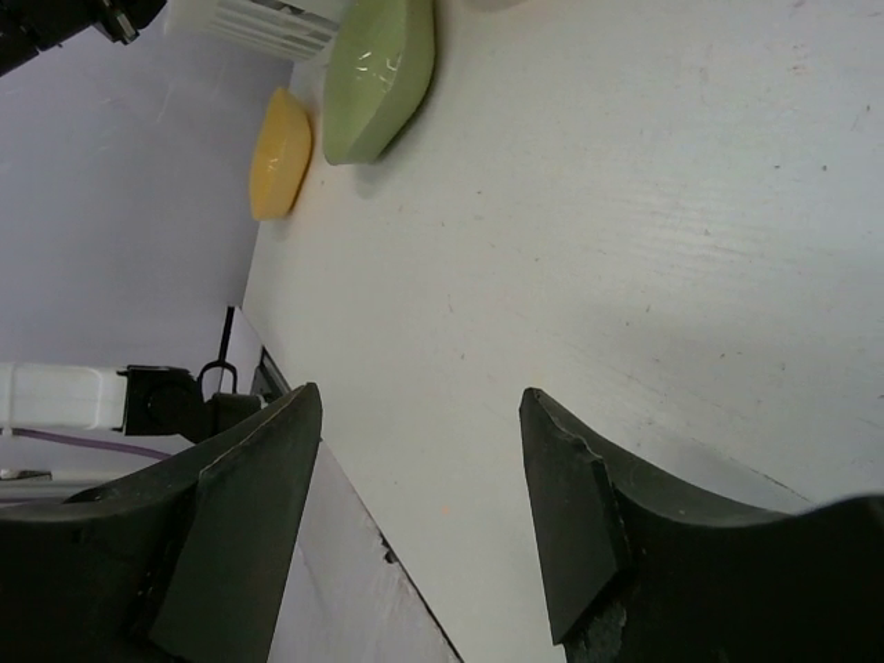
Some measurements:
Would a move to the left bring the gripper in line with the small green plate seen at (x=376, y=62)?
(1) No
(2) Yes
Answer: 2
Along the tool's pointing axis, how far past the tip is the small green plate seen at (x=376, y=62)?
(1) 26 centimeters
(2) 38 centimeters
(3) 86 centimeters
(4) 57 centimeters
Answer: 2
